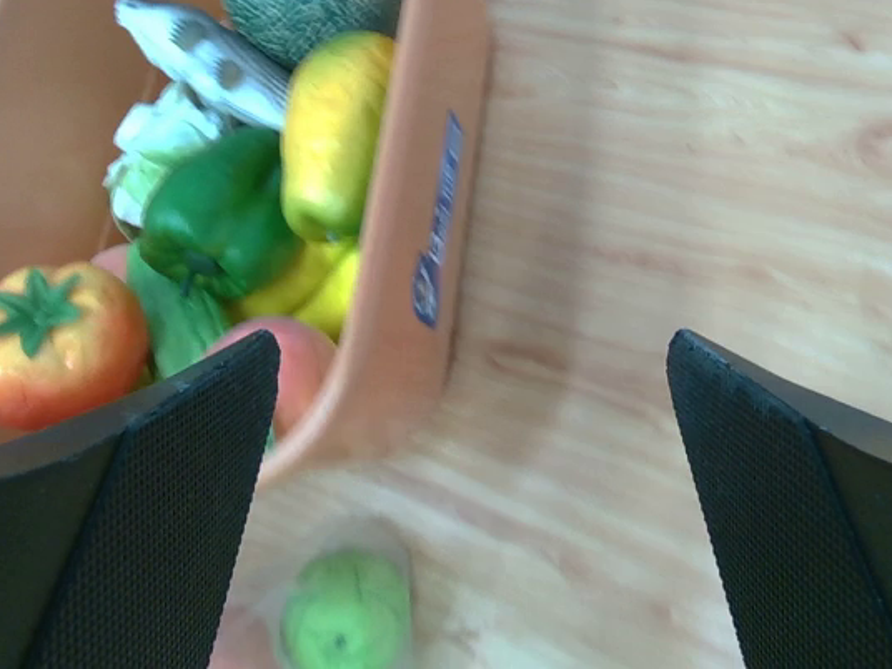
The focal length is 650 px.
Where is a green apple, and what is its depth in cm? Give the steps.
Pixel: (345, 619)
Edges: (285, 608), (411, 608)
Apparent size = 411 − 285 = 126 px
Actual size ≈ 6.4 cm
Depth = focal length × actual size / apparent size = 650 × 6.4 / 126 = 33.0 cm
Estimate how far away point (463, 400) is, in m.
0.398
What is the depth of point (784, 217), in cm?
37.7
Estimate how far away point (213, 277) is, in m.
0.334
